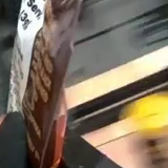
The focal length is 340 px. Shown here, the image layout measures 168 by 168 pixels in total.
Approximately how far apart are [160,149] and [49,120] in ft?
0.858

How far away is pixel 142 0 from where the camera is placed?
3176 mm

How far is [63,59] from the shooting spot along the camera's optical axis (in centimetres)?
7.4

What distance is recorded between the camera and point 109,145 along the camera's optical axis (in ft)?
2.214

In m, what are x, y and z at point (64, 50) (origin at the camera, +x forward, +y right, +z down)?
(0.074, -0.004, -0.007)

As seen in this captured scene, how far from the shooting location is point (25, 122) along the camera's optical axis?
0.302ft

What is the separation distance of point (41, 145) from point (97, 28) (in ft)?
9.690

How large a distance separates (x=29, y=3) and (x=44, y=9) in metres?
0.011

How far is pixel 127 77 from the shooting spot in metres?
0.844

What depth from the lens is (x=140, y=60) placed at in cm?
88.4

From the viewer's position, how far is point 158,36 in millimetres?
2645

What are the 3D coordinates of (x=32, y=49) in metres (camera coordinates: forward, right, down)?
(0.089, -0.014, -0.009)

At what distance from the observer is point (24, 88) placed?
0.311ft
